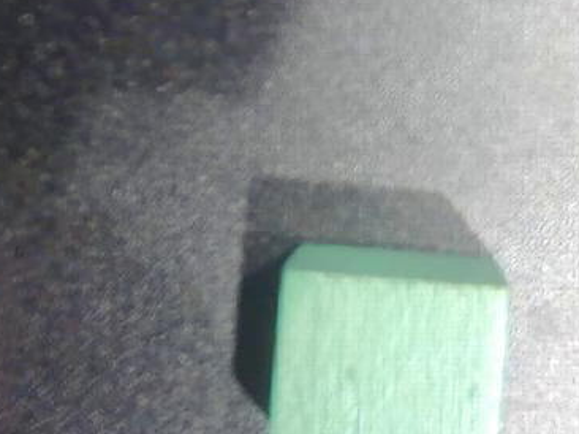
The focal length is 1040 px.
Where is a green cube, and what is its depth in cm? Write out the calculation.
Pixel: (391, 336)
Edge pixels: (276, 350), (501, 366)
Apparent span = sqrt((501 - 276)**2 + (366 - 350)**2) = 226 px
True span ~ 3.0 cm
Depth = focal length * true span / apparent span = 1040 * 3.0 / 226 = 13.8 cm
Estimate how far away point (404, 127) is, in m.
0.159
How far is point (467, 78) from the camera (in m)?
0.161
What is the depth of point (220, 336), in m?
0.154
